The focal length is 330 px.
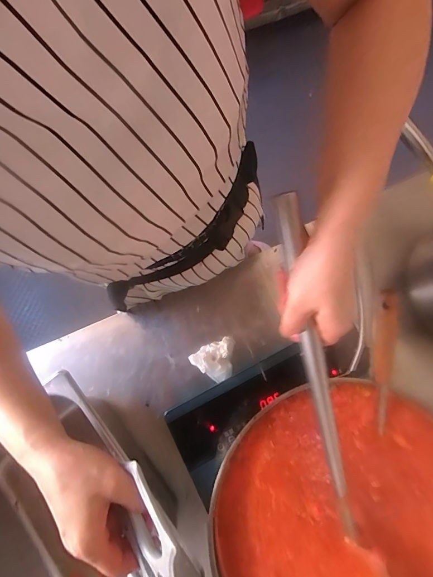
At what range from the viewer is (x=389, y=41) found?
0.236 m

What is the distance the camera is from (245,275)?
2.071 ft

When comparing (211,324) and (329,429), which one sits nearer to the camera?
(329,429)

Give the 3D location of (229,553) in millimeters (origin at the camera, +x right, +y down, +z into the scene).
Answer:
(16, 327, 405)

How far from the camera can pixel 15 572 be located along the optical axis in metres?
0.473

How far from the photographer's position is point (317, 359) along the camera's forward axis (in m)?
0.313

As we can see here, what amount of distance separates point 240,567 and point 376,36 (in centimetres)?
55.7

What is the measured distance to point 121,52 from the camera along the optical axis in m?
0.176

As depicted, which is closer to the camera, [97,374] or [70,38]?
[70,38]

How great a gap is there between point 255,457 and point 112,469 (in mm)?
210

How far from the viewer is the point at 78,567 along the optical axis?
53.1cm

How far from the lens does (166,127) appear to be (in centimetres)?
20.7

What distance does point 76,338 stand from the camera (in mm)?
613

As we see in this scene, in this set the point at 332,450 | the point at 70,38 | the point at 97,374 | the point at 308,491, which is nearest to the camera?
the point at 70,38

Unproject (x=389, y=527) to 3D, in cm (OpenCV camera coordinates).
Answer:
(21.4, 29.7, 40.7)

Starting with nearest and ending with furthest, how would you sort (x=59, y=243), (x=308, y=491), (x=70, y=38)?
(x=70, y=38) < (x=59, y=243) < (x=308, y=491)

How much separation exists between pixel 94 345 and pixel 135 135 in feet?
1.598

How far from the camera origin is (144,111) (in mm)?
200

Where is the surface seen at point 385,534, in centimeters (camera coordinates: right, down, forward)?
(20.9, 30.4, 40.5)

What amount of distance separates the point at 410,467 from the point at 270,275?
35.4cm

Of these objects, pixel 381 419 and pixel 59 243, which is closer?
pixel 59 243

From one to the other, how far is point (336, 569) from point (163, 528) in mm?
285

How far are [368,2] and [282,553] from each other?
22.16 inches
